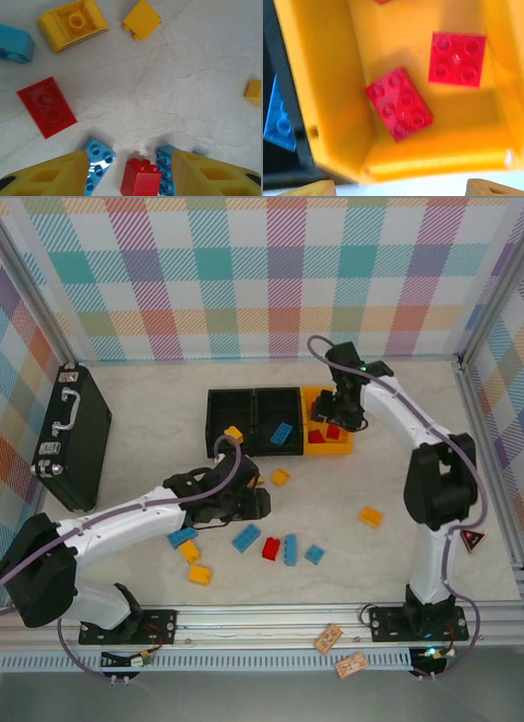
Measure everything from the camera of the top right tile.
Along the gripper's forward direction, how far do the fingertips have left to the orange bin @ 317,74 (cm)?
6.6 cm
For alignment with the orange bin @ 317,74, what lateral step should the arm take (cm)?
Left by 4.7 cm
